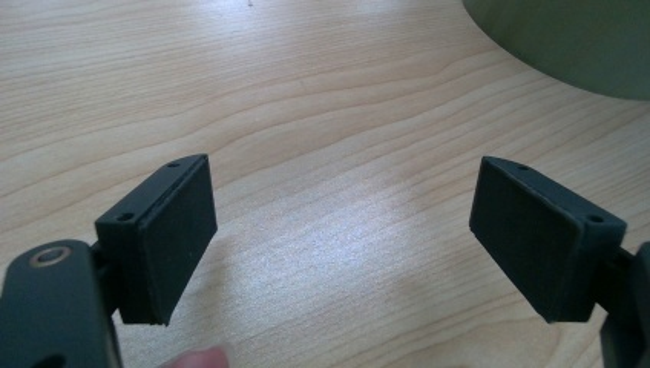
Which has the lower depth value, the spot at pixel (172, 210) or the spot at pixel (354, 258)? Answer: the spot at pixel (172, 210)
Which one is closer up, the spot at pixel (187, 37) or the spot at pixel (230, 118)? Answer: the spot at pixel (230, 118)
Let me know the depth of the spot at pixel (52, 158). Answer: 127 mm
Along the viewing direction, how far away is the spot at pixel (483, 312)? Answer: 116 mm
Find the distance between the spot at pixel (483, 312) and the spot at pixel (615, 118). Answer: 145 mm
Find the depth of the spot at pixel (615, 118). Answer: 180 mm
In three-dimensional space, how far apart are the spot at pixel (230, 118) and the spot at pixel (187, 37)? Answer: 62 mm
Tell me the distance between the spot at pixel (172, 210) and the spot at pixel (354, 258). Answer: 68 mm
